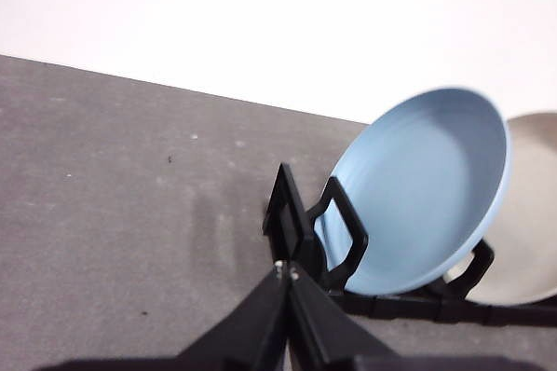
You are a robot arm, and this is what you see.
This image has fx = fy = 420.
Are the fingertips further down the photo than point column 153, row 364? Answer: No.
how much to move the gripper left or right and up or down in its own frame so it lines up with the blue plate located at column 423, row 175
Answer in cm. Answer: Right: 12.6 centimeters; down: 5.2 centimeters.
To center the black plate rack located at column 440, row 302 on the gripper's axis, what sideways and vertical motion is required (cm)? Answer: Right: 13.9 centimeters; down: 15.8 centimeters.
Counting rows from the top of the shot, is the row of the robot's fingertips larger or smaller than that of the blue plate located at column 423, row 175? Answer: Larger.
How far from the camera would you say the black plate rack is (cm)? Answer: 38.5 centimeters.
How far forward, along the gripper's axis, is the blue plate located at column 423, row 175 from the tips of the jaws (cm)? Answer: 25.5 centimeters.
